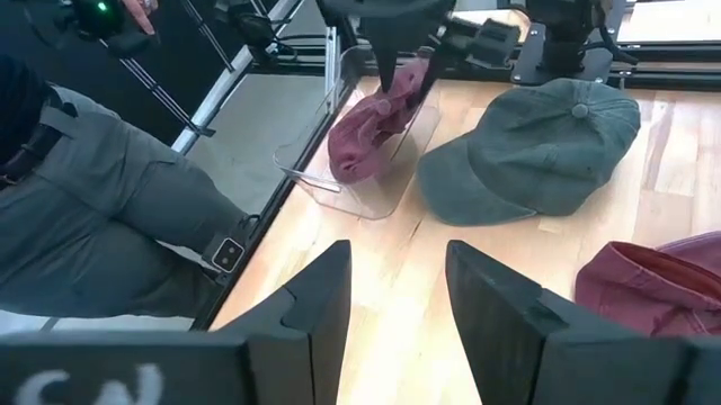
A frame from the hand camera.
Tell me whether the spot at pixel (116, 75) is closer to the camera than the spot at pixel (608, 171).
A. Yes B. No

B

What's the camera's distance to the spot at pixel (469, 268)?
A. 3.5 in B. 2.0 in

A

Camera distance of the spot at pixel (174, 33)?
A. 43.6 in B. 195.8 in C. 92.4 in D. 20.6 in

C

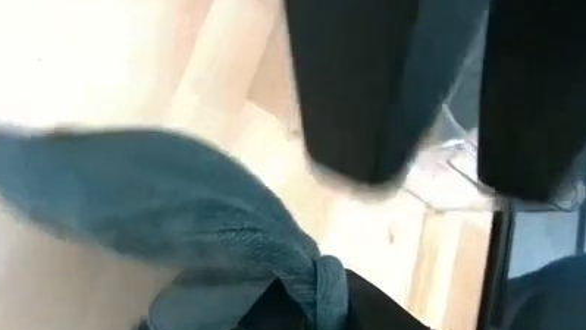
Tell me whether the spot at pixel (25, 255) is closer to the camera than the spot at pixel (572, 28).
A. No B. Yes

A

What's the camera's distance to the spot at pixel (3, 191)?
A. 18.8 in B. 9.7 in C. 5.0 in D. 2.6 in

B

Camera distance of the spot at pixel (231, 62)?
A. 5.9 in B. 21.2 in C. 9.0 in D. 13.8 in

D

